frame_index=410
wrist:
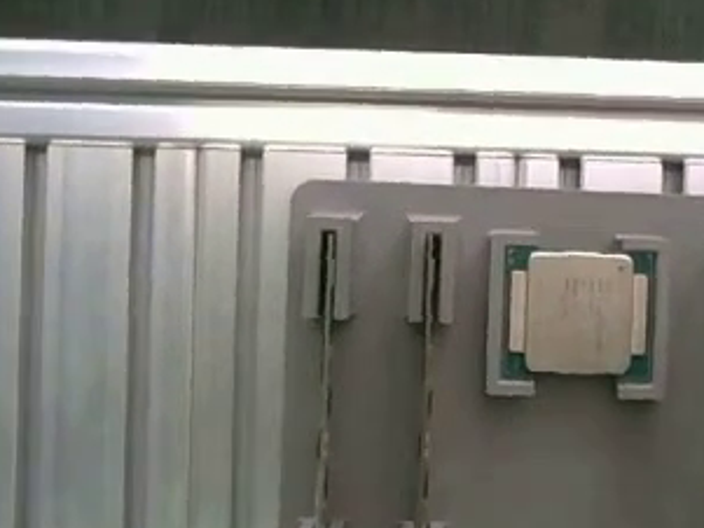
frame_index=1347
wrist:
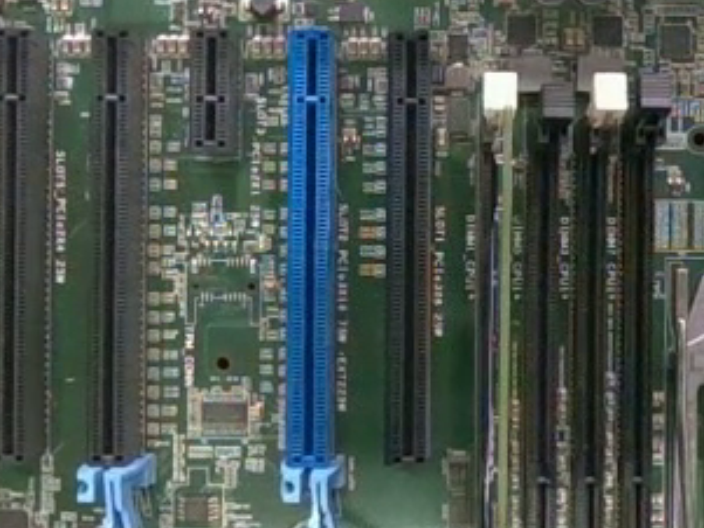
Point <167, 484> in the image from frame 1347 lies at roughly 20.4 cm from the camera.
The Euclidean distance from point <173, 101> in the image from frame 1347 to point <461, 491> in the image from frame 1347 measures 10.5 cm.
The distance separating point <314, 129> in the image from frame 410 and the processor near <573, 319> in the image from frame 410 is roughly 11.9 cm.
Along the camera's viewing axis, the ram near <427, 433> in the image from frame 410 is 33.0 cm out.
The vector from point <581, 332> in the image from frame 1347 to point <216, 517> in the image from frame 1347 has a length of 8.8 cm.
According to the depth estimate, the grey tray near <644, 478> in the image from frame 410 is 33.3 cm from the camera.
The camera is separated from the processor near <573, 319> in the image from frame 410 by 32.1 cm.
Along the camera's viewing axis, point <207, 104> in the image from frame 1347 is 19.5 cm out.
